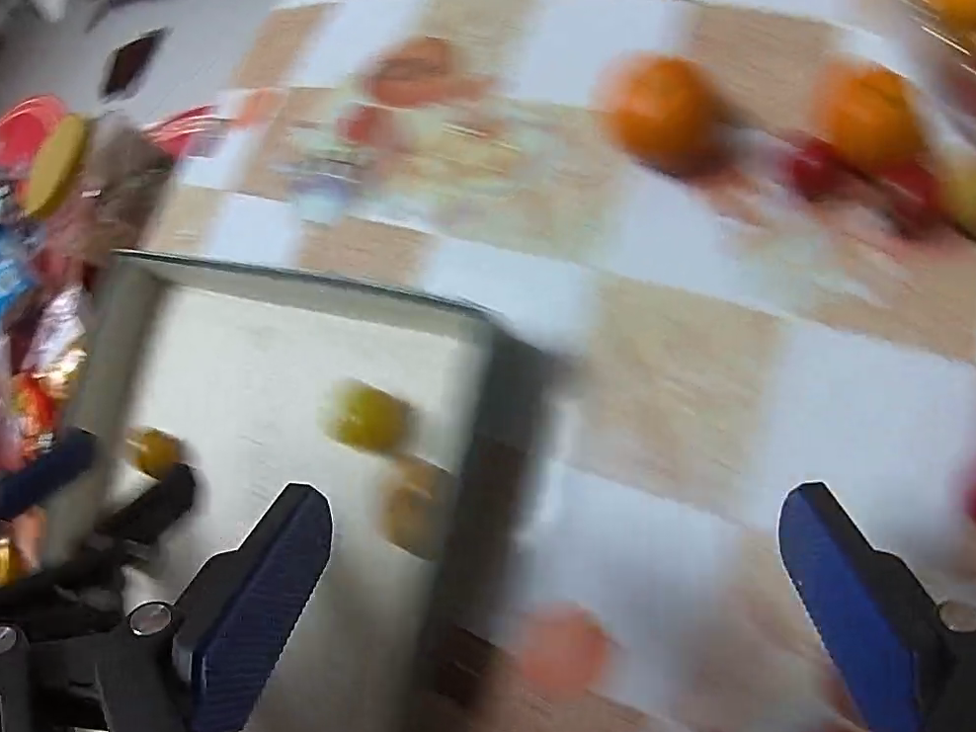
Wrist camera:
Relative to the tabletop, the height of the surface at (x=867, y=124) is 1.0 inches.
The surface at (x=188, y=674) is 4.9 inches above the tabletop.
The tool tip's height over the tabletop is 2.1 inches.
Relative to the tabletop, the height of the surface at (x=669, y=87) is 1.2 inches.
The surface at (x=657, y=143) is 0.8 inches above the tabletop.
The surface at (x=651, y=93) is 1.2 inches above the tabletop.
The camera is 7.1 inches above the tabletop.
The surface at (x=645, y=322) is 0.0 inches above the tabletop.
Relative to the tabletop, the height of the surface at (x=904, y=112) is 1.1 inches.
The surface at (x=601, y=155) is 0.0 inches above the tabletop.
